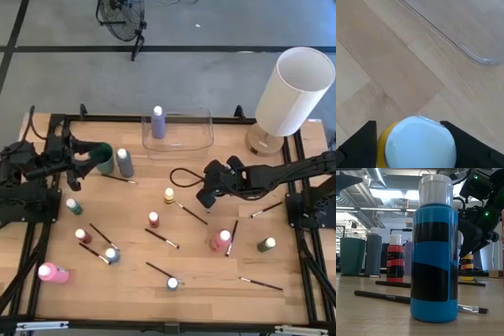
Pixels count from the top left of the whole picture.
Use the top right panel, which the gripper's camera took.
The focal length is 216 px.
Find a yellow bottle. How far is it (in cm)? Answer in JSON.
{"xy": [419, 155], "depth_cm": 7.6}
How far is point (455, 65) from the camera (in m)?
0.20
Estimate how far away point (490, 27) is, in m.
0.22
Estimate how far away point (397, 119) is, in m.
0.18
